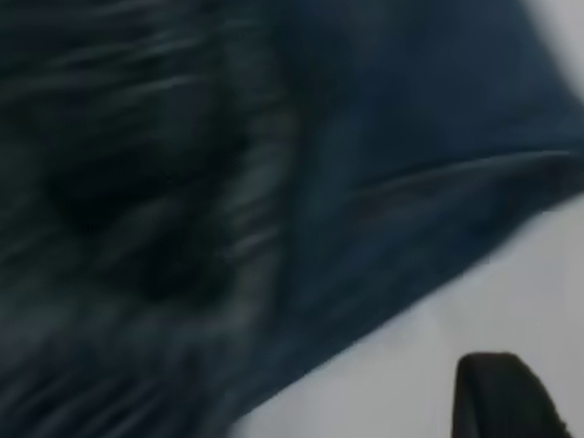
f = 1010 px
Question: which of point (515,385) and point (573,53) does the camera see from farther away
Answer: My answer is point (573,53).

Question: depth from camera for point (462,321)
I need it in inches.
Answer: Estimated at 12.5 inches.

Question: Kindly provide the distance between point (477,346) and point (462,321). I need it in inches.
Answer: Straight line: 0.4 inches.

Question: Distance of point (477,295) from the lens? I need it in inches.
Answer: Approximately 12.6 inches.

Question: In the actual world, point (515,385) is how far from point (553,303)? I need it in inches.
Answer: I'd say 8.5 inches.

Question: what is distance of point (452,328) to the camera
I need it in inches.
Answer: Roughly 12.5 inches from the viewpoint.

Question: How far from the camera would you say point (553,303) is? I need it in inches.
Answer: Its depth is about 12.8 inches.

